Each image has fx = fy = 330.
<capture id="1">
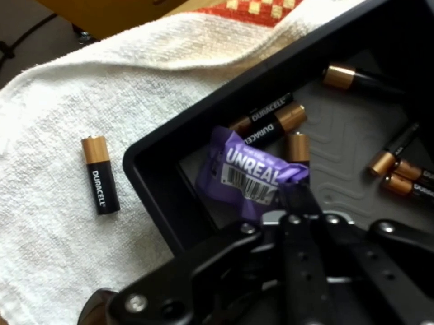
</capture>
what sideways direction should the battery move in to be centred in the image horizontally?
Right
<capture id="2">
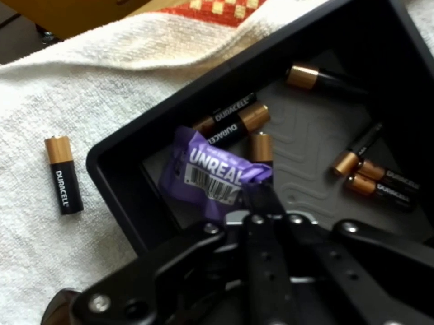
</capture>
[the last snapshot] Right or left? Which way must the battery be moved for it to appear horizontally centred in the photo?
Right
